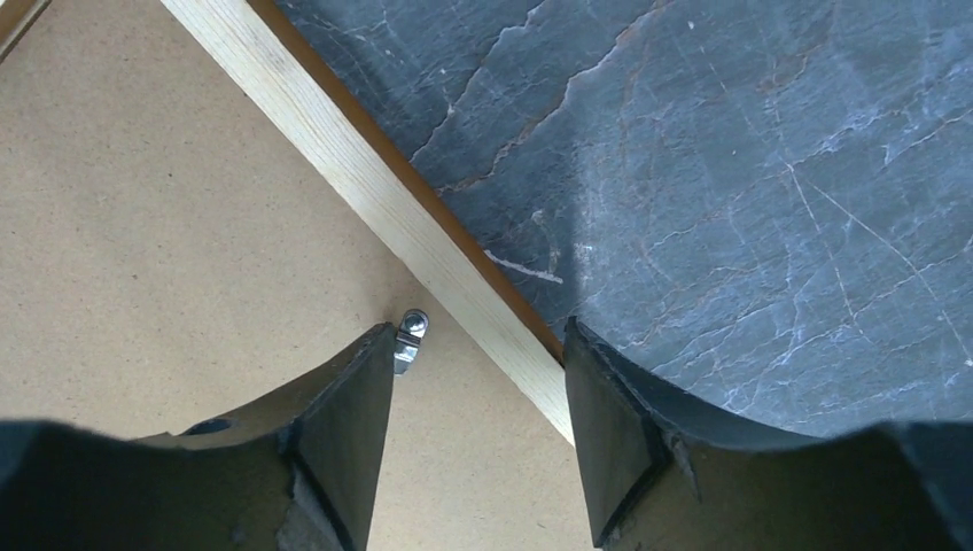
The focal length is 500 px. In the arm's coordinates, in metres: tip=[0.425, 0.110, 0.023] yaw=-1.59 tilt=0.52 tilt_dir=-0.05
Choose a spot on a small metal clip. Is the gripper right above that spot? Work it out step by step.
Small metal clip: pixel (413, 326)
Spot straight below the gripper: (478, 333)
Offset right in the image ≈ -0.020 m
Offset up in the image ≈ -0.001 m
Image right, in the arm's axes = (cos(yaw), sin(yaw)) = (cos(-1.59), sin(-1.59)) = (-0.019, -1.000)
Image up, in the arm's axes = (-sin(yaw), cos(yaw)) = (1.000, -0.019)
Move = offset right × image right + offset up × image up = -0.020 × (-0.019, -1.000) + (-0.001) × (1.000, -0.019) = (-0.001, 0.020) m
Target = tip + move = (0.425, 0.110) + (-0.001, 0.020) = (0.424, 0.130) m
Length of the move = √((-0.001)² + 0.020²) = 0.02002 m
Lined up (within 0.02 m)? 0.02002 ≥ 0.02, so no
